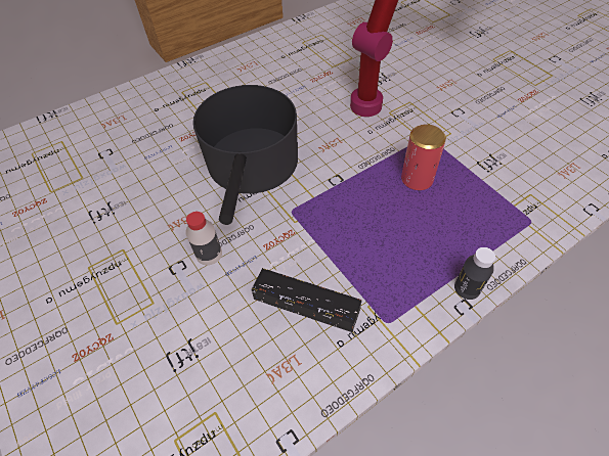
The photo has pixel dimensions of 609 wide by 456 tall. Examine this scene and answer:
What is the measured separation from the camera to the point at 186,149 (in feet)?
3.247

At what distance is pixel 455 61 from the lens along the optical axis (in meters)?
1.151

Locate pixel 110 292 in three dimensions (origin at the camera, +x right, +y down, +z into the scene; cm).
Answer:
(-33.7, 11.3, 78.6)

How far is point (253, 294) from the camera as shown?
0.752 m

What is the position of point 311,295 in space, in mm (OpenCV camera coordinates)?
(12, 111, 725)

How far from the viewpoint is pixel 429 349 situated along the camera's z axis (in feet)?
2.306

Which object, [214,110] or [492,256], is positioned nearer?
[492,256]

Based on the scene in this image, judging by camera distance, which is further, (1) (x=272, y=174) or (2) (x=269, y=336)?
(1) (x=272, y=174)

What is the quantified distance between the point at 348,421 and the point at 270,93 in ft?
2.115

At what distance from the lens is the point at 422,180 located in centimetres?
86.9

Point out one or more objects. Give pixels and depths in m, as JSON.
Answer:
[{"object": "bottle", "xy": [203, 238], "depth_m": 0.750}, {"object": "can", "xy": [423, 156], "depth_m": 0.819}, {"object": "pot", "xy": [247, 131], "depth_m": 1.013}]

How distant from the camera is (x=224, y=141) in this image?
995mm

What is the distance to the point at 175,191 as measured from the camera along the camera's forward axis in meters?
0.919

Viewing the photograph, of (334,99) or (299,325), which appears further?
(334,99)

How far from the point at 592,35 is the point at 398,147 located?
2.363ft

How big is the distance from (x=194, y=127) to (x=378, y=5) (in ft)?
1.391

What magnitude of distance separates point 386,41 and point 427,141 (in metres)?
0.244

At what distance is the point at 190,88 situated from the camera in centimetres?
111.7
